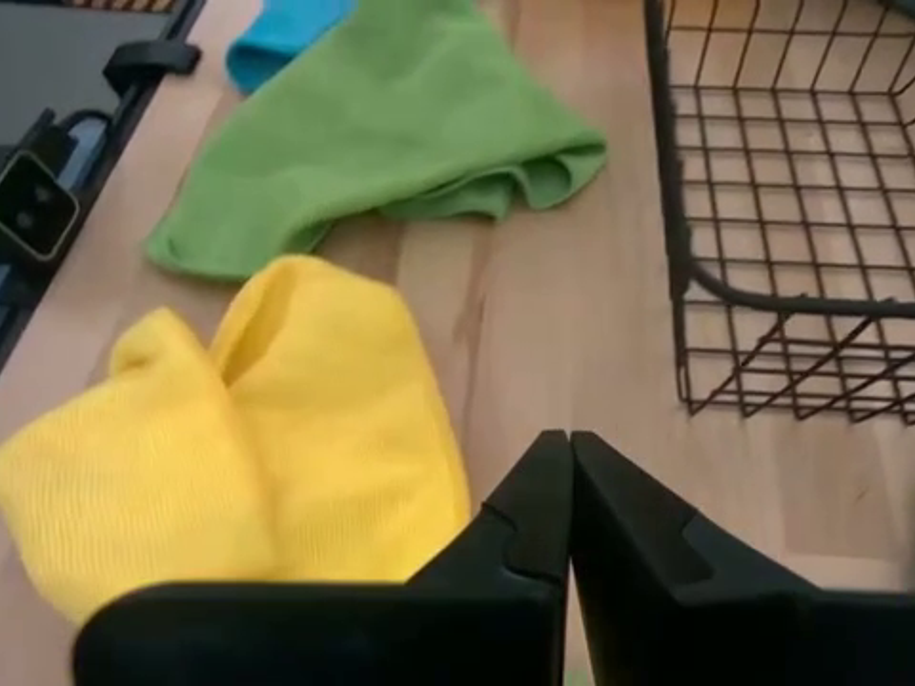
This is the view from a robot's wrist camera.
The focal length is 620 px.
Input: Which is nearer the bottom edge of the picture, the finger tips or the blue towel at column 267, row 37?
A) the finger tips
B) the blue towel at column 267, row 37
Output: A) the finger tips
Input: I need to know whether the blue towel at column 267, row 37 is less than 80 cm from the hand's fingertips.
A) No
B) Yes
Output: B) Yes
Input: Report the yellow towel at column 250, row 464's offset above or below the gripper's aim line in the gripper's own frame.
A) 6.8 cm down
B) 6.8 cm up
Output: A) 6.8 cm down
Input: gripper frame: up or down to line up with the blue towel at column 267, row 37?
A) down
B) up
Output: B) up
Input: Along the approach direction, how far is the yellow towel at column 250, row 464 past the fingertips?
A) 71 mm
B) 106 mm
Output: B) 106 mm
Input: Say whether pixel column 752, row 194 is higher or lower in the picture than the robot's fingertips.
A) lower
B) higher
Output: B) higher
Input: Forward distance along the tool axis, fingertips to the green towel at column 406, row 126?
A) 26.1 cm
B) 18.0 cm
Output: A) 26.1 cm
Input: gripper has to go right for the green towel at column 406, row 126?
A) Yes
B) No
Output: B) No
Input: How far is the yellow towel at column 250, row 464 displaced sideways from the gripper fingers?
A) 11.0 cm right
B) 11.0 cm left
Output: B) 11.0 cm left
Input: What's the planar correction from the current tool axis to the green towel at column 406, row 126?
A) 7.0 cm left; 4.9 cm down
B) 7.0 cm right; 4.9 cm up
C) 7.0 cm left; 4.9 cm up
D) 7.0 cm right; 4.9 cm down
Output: C) 7.0 cm left; 4.9 cm up
